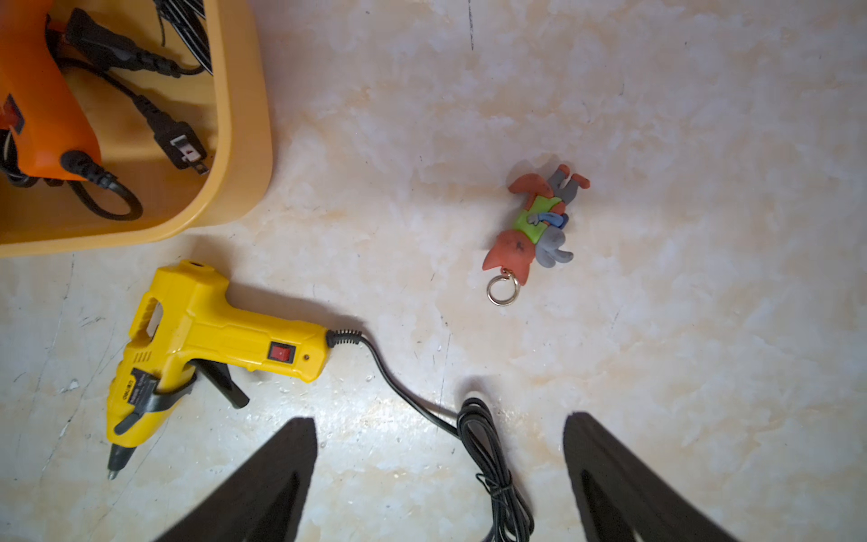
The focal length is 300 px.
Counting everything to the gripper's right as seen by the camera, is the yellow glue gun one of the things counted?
no
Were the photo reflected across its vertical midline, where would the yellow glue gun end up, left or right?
right
